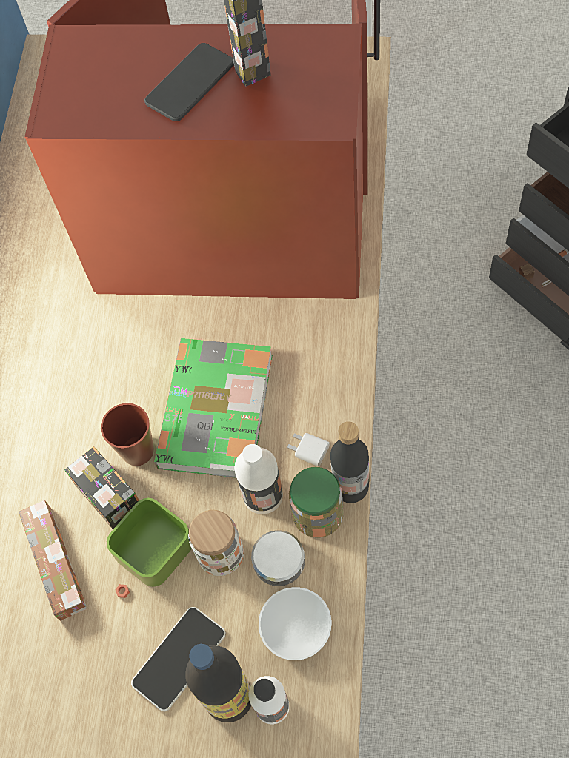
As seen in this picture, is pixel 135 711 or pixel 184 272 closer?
pixel 135 711

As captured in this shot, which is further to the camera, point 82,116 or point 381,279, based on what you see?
point 381,279

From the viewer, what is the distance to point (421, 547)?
253.9 centimetres

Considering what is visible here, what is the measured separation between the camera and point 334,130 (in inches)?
61.10

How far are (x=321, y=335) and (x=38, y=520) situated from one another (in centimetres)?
58.6

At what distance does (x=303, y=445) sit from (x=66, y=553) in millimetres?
430

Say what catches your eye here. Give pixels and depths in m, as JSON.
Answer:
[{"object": "phone", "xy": [174, 658], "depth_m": 1.665}, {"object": "plug", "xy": [310, 448], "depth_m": 1.795}]

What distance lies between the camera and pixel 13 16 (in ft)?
7.261

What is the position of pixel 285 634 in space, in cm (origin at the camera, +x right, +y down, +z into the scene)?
(0.2, 40.3, 167.3)

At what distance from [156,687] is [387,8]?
239.4 cm

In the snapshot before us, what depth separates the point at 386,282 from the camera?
287.4 cm

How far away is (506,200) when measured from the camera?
2.965m

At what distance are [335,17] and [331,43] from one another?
1.799 m

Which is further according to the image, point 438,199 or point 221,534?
point 438,199

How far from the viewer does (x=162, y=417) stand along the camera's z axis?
6.110ft

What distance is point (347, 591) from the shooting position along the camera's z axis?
170.1cm

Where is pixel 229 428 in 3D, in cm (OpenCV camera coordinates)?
(-9.4, 8.5, 180.7)

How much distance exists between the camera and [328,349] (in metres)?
1.899
